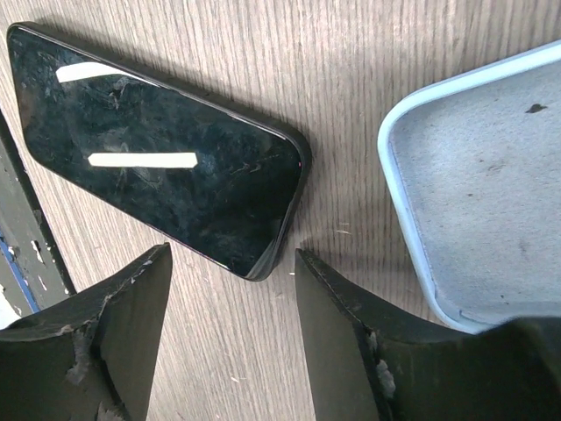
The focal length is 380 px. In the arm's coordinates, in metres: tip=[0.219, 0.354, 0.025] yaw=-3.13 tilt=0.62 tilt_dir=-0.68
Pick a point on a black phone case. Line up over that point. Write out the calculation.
Black phone case: at (86, 48)
Where the gripper would land: (237, 248)
Gap right in the picture ~ -0.071 m
Gap up in the picture ~ 0.072 m
Picture right, in the arm's axes = (cos(yaw), sin(yaw)) = (cos(-3.13), sin(-3.13)) = (-1.000, -0.012)
Picture up, in the arm's axes = (-sin(yaw), cos(yaw)) = (0.012, -1.000)
Move = gap right * picture right + gap up * picture up = -0.071 * (-1.000, -0.012) + 0.072 * (0.012, -1.000) = (0.072, -0.071) m
New position = tip + move = (0.219, 0.354) + (0.072, -0.071) = (0.291, 0.283) m
Length of the move = sqrt(0.072**2 + (-0.071)**2) = 0.101 m
Lined up already (within 0.02 m)? 0.101 >= 0.02, so no
